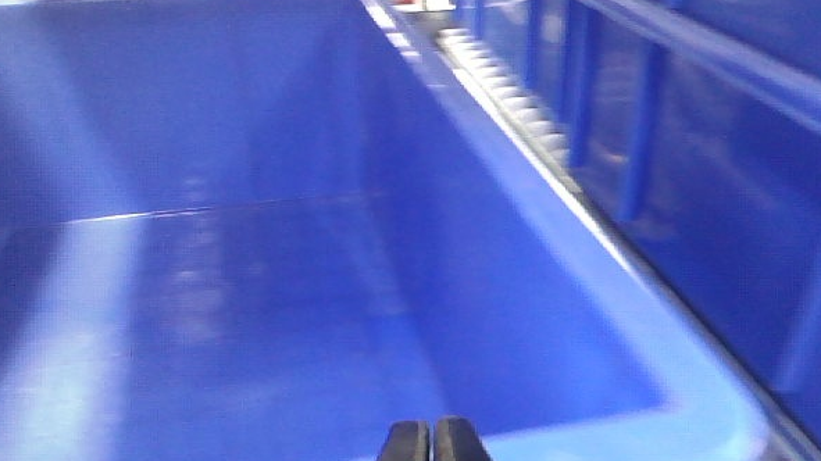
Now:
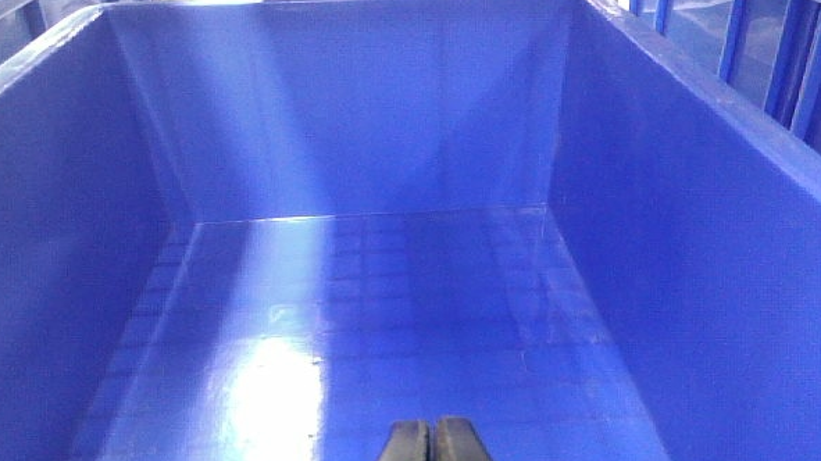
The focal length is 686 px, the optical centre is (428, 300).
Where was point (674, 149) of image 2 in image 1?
[426, 131]
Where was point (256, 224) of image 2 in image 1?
[66, 225]
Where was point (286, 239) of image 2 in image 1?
[96, 239]
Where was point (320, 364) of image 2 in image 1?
[122, 357]
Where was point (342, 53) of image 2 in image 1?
[135, 50]
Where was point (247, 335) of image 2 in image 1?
[48, 335]
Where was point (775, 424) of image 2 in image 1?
[498, 362]
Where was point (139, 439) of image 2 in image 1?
out of view
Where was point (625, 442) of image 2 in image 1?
[412, 399]
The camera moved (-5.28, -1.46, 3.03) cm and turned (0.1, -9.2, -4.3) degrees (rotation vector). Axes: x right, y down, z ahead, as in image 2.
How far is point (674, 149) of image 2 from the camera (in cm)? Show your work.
Same point in image 1: (426, 131)
Lens distortion: small
Without the rotation = (426, 131) rotated by (-0.1, 9.2, 4.3) degrees = (550, 134)
Parallax in x = 550 - 674 = -124 px
Pixels from centre = 550 - 428 = 122 px
Depth = (focal length * move right - pixels from centre * move ahead) / parallax = (686 * (-5.28) - 122 * 3.03) / (-124) = (-3622.08 - 369.66) / (-124) = -3991.74 / (-124) = 32.2 cm
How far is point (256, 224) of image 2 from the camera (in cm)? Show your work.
Same point in image 1: (66, 225)
Lens distortion: small
Without the rotation = (66, 225) rotated by (-0.1, 9.2, 4.3) degrees = (203, 210)
Parallax in x = 203 - 256 = -53 px
Pixels from centre = 203 - 428 = -225 px
Depth = (focal length * move right - pixels from centre * move ahead) / parallax = (686 * (-5.28) - (-225) * 3.03) / (-53) = (-3622.08 - (-681.75)) / (-53) = -2940.33 / (-53) = 55.5 cm
